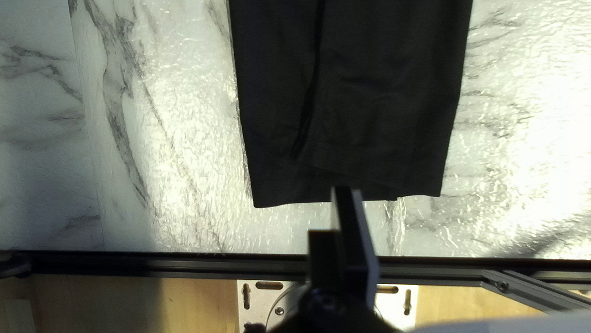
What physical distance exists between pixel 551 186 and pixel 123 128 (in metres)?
0.406

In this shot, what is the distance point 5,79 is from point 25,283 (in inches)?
8.69

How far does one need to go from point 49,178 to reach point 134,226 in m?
0.096

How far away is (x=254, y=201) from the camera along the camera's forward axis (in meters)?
0.486

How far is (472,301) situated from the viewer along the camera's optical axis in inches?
20.13

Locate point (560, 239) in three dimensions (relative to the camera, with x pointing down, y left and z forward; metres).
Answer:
(0.070, -0.254, 0.489)

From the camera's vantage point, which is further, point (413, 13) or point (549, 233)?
point (549, 233)

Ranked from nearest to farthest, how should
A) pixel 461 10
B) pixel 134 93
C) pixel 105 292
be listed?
pixel 461 10, pixel 134 93, pixel 105 292

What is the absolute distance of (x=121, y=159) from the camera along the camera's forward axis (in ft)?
1.643

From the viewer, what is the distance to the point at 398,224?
49.7 centimetres

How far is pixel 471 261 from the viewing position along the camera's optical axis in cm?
50.1

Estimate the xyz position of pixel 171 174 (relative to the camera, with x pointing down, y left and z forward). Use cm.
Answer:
(0.8, 12.1, 50.1)

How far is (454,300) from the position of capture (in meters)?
0.513

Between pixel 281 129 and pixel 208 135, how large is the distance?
7.1 cm

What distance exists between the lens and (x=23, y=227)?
1.725 ft

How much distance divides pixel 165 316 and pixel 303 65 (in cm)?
30.8

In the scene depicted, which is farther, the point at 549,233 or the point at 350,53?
the point at 549,233

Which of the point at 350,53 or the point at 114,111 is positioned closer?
the point at 350,53

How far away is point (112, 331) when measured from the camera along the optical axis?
1.841ft

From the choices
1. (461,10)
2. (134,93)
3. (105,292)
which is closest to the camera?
(461,10)

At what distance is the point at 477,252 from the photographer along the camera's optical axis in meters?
0.499

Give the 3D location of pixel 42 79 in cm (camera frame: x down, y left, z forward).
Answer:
(-8.1, 23.8, 48.7)

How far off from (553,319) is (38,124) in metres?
0.511
